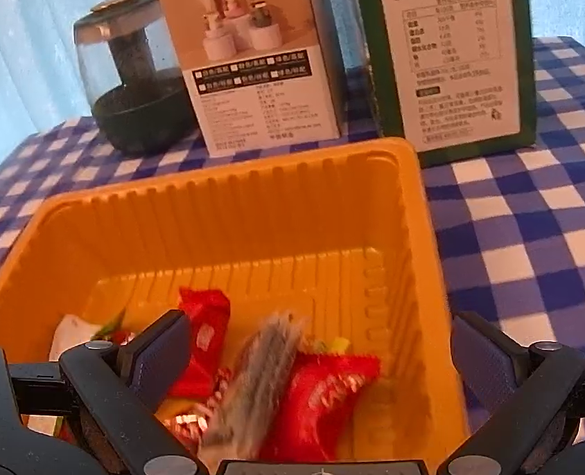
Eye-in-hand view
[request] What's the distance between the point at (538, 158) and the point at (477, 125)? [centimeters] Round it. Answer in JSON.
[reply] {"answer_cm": 6}
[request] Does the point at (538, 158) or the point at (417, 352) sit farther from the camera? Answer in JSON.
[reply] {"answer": "point at (538, 158)"}
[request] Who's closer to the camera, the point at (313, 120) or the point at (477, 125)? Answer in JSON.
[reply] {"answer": "point at (477, 125)"}
